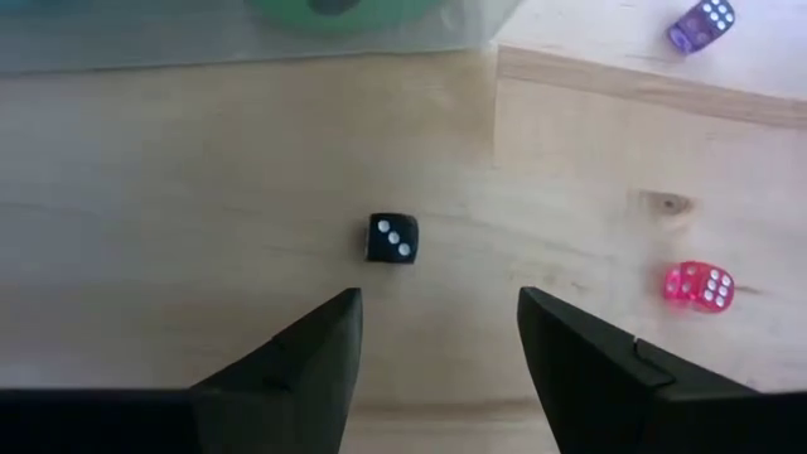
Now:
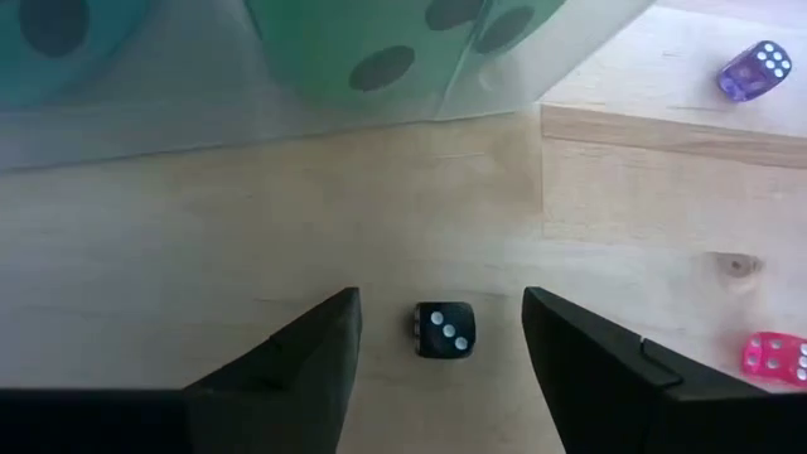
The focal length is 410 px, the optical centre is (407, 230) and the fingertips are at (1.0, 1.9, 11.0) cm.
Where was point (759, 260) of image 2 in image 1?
[691, 201]
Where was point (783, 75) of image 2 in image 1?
[725, 27]
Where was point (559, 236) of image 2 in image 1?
[507, 168]
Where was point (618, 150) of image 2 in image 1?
[569, 92]
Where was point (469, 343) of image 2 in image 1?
[412, 250]
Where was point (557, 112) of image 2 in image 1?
[515, 53]
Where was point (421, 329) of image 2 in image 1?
[370, 238]
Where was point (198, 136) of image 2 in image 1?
[172, 55]
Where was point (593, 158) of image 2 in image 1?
[545, 98]
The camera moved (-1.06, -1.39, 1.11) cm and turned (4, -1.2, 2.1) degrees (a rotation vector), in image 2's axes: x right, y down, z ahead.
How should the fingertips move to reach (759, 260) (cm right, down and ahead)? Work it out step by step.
Match in image 1: (691, 201)
Lens distortion: small
Without the rotation = (691, 201) rotated by (-4, 1.2, -2.1) degrees = (702, 219)
Shift in x = 702 - 759 = -57 px
Pixels from centre = 702 - 407 = 295 px
Depth = (focal length × move right - pixels from centre × move ahead) / shift = (410 × (-1.06) - 295 × 1.11) / (-57) = (-434.6 - 327.45) / (-57) = -762.05 / (-57) = 13.4 cm
Right of the camera ≈ 11.7 cm
Down from the camera ≈ 1.0 cm
Offset = (right, down, depth) - fingertips = (11.7, 1.0, 13.4) - (1.0, 1.9, 11.0) = (10.7, -0.9, 2.4) cm
Would closing now pinch that exact spot? no
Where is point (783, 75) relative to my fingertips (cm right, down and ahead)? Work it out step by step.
Match in image 1: (725, 27)
Lens distortion: small
Without the rotation = (725, 27) rotated by (-4, 1.2, -2.1) degrees = (721, 47)
Shift in x = 721 - 783 = -62 px
Pixels from centre = 721 - 407 = 314 px
Depth = (focal length × move right - pixels from centre × move ahead) / shift = (410 × (-1.06) - 314 × 1.11) / (-62) = (-434.6 - 348.54) / (-62) = -783.14 / (-62) = 12.6 cm
Right of the camera ≈ 11.7 cm
Down from the camera ≈ -4.9 cm
Offset = (right, down, depth) - fingertips = (11.7, -4.9, 12.6) - (1.0, 1.9, 11.0) = (10.7, -6.8, 1.6) cm
Would closing now pinch that exact spot? no
